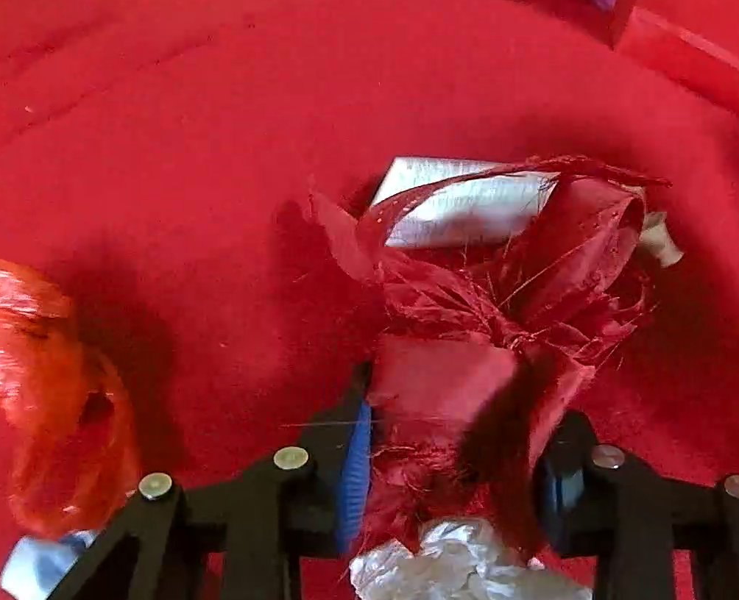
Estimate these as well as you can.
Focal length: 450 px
What's the 3D distance the point at <222, 123> to the point at <154, 398>, in meters?
Answer:
Around 0.148m
Calculate the distance from the point at <89, 53> to the point at <181, 338>. Report lengths in meters.
Answer:
Around 0.272m
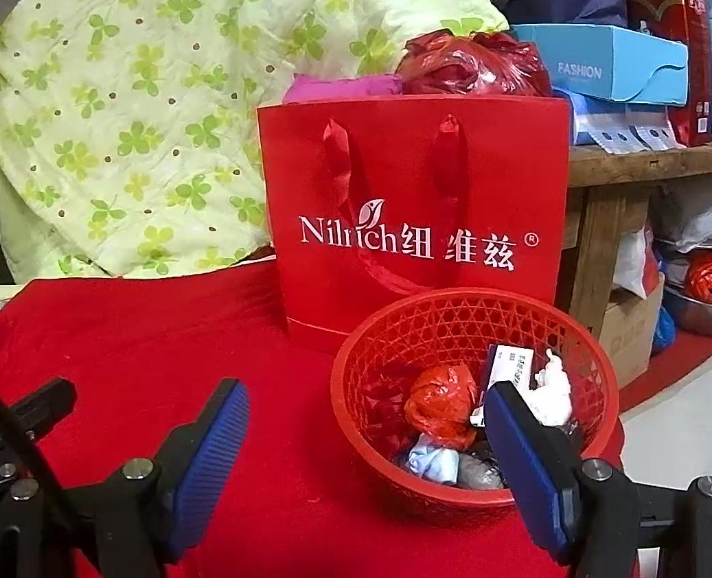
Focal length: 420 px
What's the 3D distance the point at <180, 206> to the point at <498, 327>, in meters?
Answer:
Around 0.874m
Calculate the distance from the point at <317, 549> to the point at <452, 473>. Report lengths in meters.
Answer:
Around 0.162m
